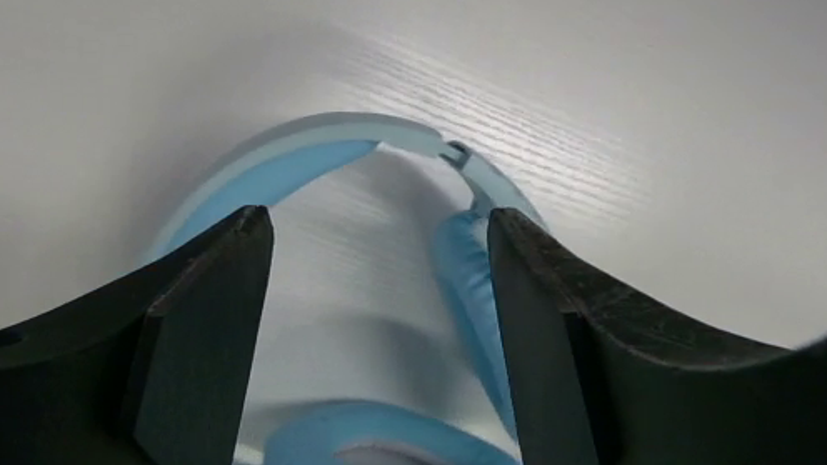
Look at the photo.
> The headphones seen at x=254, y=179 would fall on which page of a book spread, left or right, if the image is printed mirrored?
right
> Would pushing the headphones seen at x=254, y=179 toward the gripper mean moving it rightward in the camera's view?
yes
